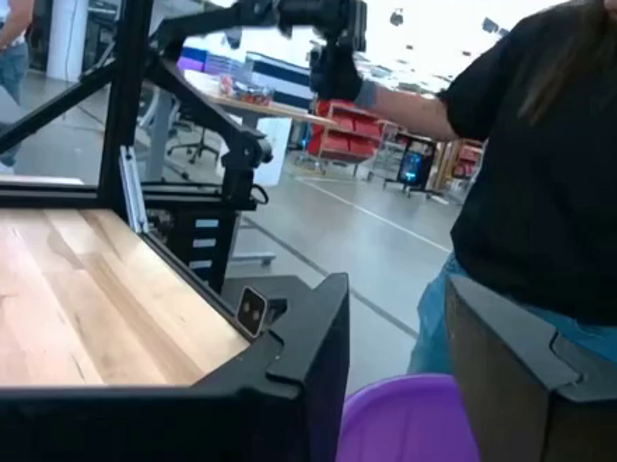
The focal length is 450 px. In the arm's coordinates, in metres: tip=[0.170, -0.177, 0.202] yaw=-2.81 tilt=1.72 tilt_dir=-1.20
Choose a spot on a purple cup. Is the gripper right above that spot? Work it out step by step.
Purple cup: at (403, 413)
Spot straight below the gripper: below the picture
Offset right in the picture ~ 0.038 m
Offset up in the picture ~ 0.096 m
Picture right, in the arm's axes = (cos(yaw), sin(yaw)) = (cos(-2.81), sin(-2.81)) = (-0.946, -0.326)
Picture up, in the arm's axes = (-sin(yaw), cos(yaw)) = (0.326, -0.946)
Move = offset right * picture right + offset up * picture up = 0.038 * (-0.946, -0.326) + 0.096 * (0.326, -0.946) = (-0.005, -0.103) m
New position = tip + move = (0.170, -0.177) + (-0.005, -0.103) = (0.165, -0.280) m
Length of the move = sqrt((-0.005)**2 + (-0.103)**2) = 0.103 m
Lined up (within 0.02 m)? 0.103 >= 0.02, so no
